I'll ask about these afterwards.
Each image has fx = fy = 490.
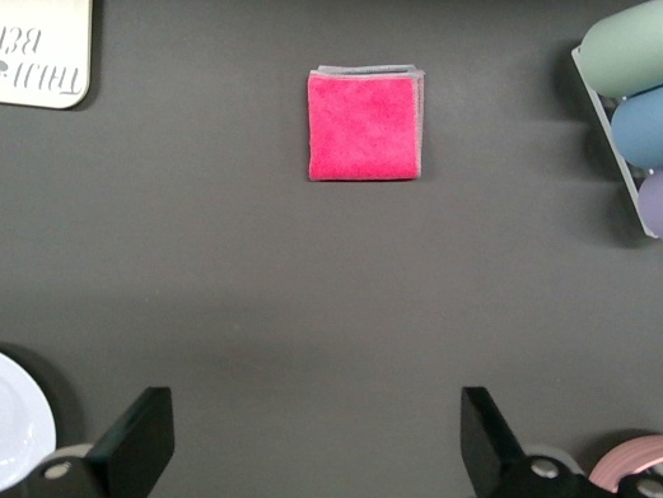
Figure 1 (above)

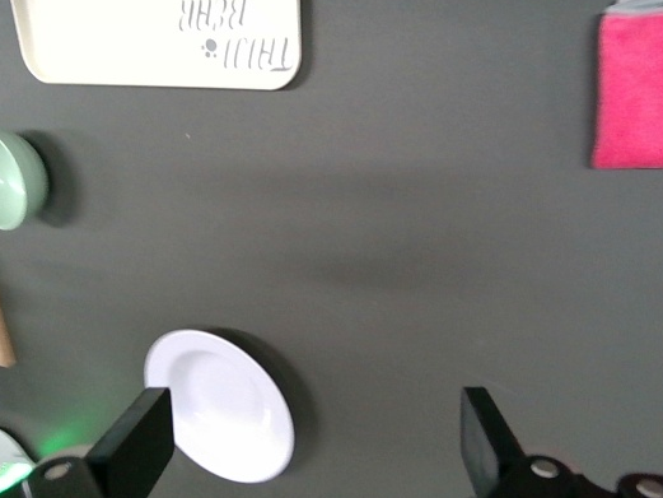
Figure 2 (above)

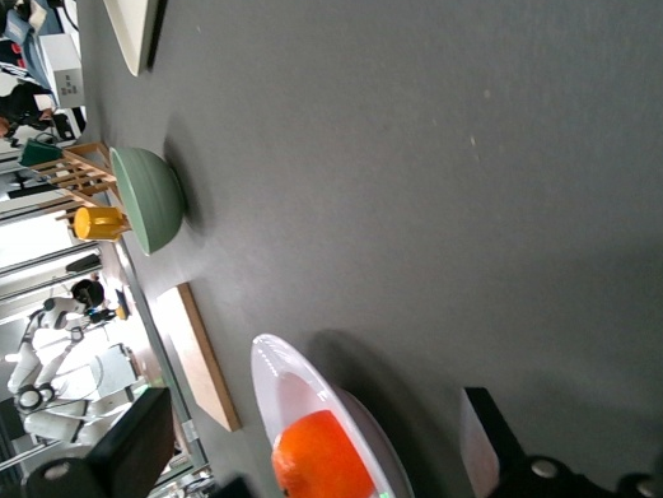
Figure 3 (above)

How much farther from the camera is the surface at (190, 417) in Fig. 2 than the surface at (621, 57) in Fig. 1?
271mm
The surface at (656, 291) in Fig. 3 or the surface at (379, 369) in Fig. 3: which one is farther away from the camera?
the surface at (379, 369) in Fig. 3
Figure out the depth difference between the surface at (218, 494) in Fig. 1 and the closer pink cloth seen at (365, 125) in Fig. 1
106mm
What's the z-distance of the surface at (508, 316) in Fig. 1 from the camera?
561mm
